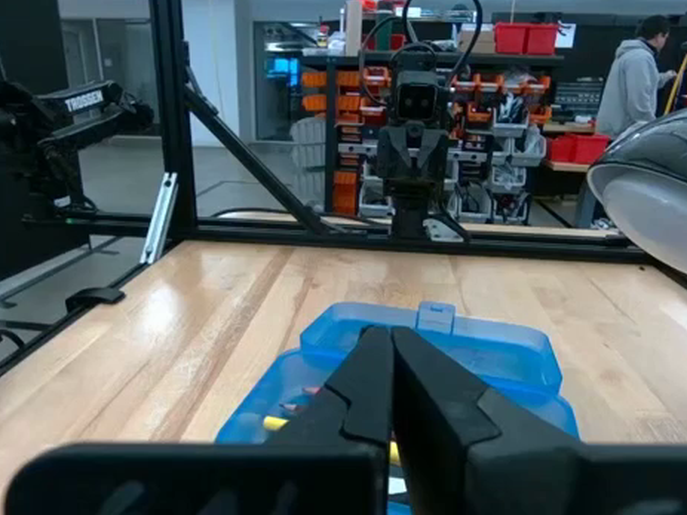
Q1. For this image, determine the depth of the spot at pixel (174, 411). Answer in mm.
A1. I'd estimate 374 mm.

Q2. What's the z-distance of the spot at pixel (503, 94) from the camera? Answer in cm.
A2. The spot at pixel (503, 94) sits about 220.1 cm away.

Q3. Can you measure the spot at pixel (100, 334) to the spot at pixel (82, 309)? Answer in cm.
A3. They're about 7.4 cm apart.

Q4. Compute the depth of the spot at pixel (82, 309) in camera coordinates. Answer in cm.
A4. 53.8 cm or so.

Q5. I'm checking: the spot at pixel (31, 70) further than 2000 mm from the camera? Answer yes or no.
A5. Yes

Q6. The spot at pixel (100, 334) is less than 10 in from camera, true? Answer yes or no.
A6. No

